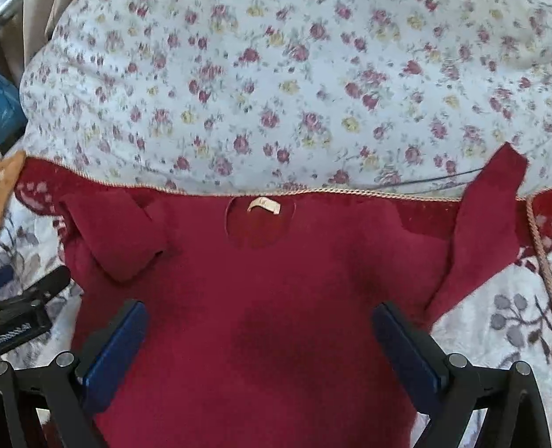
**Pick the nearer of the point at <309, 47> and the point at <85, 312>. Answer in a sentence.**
From the camera's viewpoint, the closer of the point at <309, 47> and the point at <85, 312> is the point at <85, 312>.

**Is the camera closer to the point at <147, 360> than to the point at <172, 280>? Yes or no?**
yes

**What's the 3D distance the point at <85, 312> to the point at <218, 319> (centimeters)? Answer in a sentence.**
The straight-line distance between the point at <85, 312> and the point at <218, 319> is 16.2 cm.

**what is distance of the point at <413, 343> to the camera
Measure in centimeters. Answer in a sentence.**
From the lens, the point at <413, 343> is about 7.9 cm away.

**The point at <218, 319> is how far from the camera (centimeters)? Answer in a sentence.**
From the viewpoint of this photo, the point at <218, 319> is 23.9 cm away.

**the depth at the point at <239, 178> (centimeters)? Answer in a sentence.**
The camera is separated from the point at <239, 178> by 42.6 cm.

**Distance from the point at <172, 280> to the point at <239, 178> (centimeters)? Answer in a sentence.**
The real-world distance between the point at <239, 178> and the point at <172, 280> is approximately 21.1 cm.

